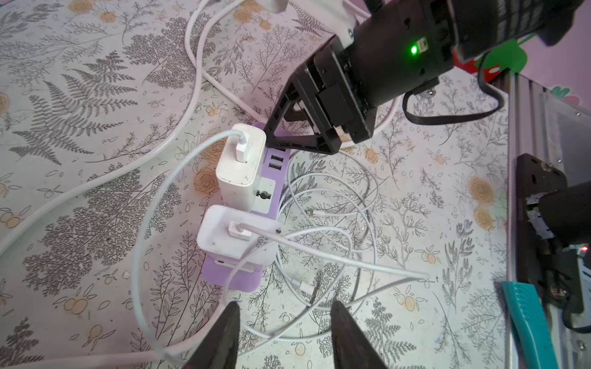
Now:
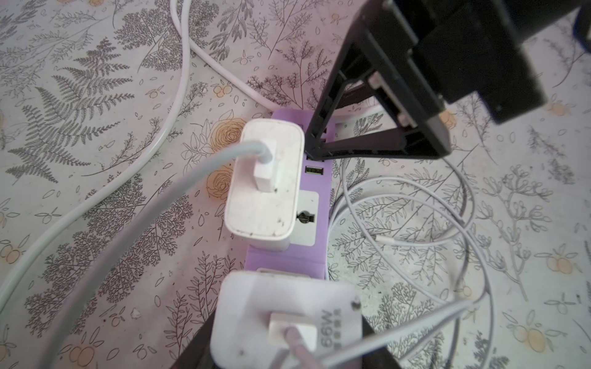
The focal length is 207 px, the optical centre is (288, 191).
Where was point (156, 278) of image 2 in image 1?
[146, 248]
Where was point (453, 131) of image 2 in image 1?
[375, 165]
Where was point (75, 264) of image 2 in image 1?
[74, 233]
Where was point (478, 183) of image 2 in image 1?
[386, 201]
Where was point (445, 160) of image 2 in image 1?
[367, 182]
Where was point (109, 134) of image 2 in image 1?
[112, 131]
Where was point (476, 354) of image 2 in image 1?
[372, 311]
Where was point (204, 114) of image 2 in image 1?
[196, 127]
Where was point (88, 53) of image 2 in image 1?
[97, 60]
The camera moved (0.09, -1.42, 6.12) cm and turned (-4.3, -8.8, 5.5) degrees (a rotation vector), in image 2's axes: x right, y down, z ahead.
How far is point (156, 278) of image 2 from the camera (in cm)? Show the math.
In image 1: (146, 248)
Lens distortion: small, but non-square pixels can throw off triangulation
Depth by eye ≈ 15.1 cm
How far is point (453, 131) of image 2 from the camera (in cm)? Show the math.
In image 1: (375, 165)
Lens distortion: small
Corrected for the turn = (375, 165) rotated by (4.3, 8.8, -5.5) degrees = (413, 136)
Shift in x = 413 - 453 = -40 px
Pixels from centre = 413 - 288 = 125 px
Depth = (focal length × move right - pixels from centre × move ahead) / shift = (207 × 0.09 - 125 × 6.12) / (-40) = (18.63 - 765) / (-40) = -746.37 / (-40) = 18.7 cm
